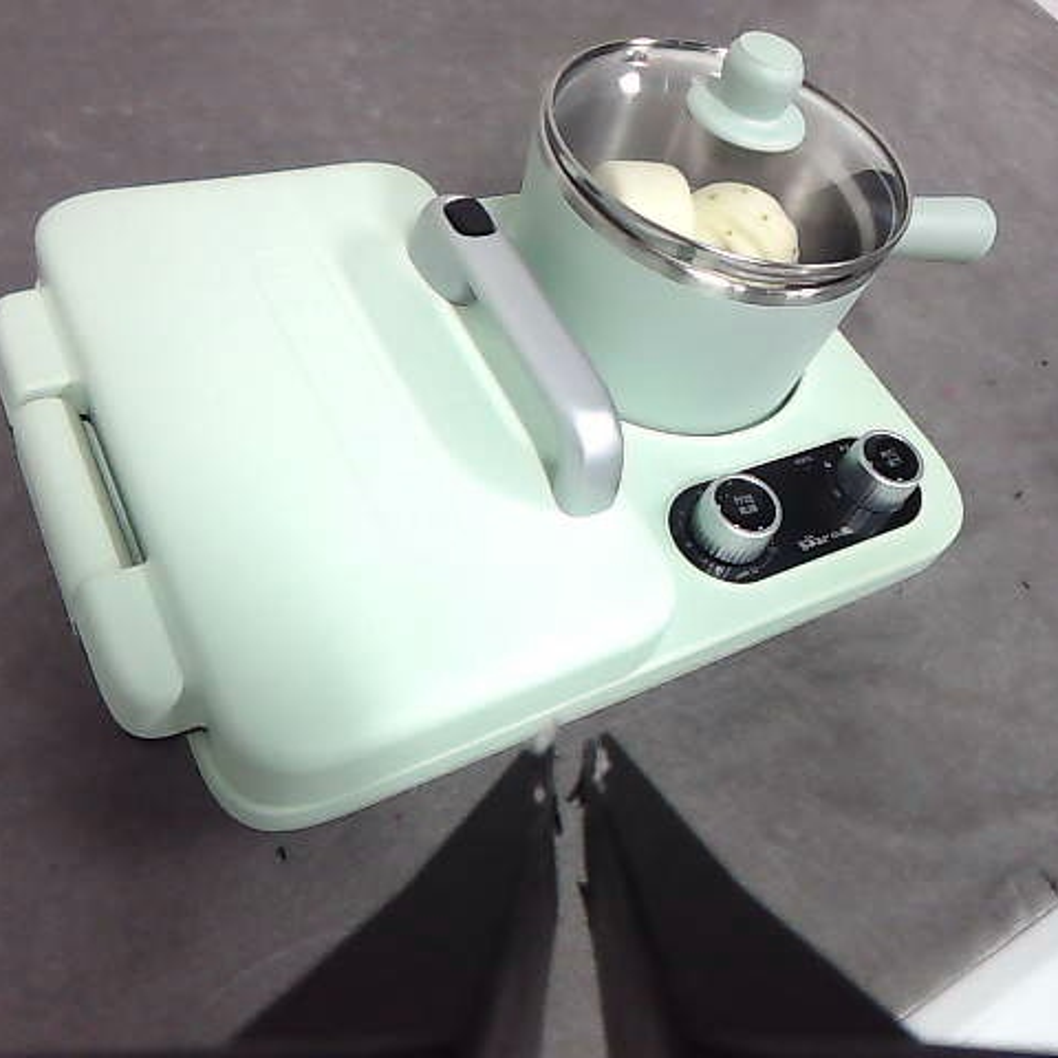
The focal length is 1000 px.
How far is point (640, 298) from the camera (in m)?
0.387
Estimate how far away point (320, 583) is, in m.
0.321
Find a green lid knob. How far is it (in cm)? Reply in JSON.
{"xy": [748, 109], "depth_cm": 38.4}
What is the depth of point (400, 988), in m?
0.073
